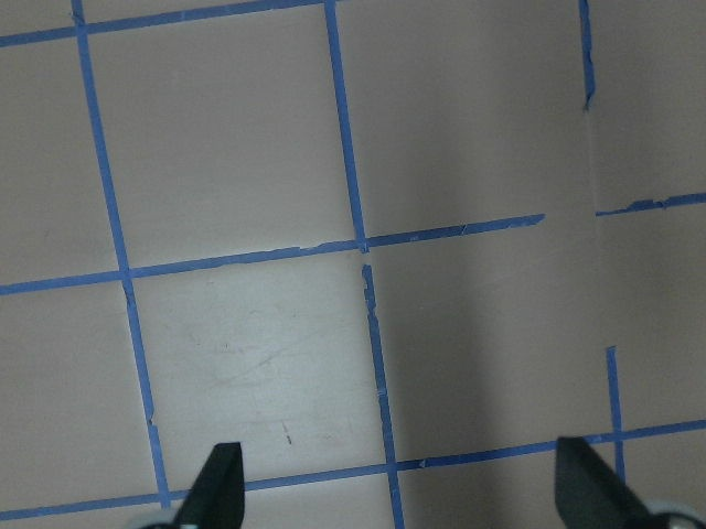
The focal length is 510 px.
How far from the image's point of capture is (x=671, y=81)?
1.654 ft

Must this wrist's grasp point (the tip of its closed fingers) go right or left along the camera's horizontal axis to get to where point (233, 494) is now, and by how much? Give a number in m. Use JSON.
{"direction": "left", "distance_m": 0.045}

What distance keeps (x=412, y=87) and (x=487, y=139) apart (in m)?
0.09

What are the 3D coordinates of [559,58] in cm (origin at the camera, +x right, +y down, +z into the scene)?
(19.9, -20.3, 50.0)

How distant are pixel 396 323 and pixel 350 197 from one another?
5.36 inches

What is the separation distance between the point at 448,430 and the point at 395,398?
66 millimetres

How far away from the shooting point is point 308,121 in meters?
0.50

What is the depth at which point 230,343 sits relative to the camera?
523 millimetres

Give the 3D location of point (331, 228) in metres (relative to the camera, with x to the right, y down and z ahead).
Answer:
(-0.025, -0.038, 0.513)

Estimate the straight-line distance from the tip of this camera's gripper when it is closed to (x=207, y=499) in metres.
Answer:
0.06

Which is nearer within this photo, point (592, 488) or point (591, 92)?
point (592, 488)

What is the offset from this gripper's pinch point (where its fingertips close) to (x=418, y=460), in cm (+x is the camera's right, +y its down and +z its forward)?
(5.3, 14.7, 37.8)

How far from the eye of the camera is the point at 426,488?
54.2 cm

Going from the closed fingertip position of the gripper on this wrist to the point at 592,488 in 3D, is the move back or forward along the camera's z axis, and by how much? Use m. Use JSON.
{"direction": "back", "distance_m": 0.039}

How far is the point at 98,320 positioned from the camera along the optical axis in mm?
518

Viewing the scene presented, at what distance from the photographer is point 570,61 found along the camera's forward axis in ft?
1.64

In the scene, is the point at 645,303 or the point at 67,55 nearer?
the point at 67,55

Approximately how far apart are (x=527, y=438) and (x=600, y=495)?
45.7cm

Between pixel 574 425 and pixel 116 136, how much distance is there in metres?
0.55

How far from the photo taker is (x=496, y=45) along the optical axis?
49.8cm

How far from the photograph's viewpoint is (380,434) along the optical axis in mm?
535

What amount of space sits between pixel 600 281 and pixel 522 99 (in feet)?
0.66

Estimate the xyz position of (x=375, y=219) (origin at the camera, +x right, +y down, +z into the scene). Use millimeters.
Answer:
(20, -47, 513)

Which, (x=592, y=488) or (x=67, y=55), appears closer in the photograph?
(x=592, y=488)

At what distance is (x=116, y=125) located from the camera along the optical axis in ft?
1.64
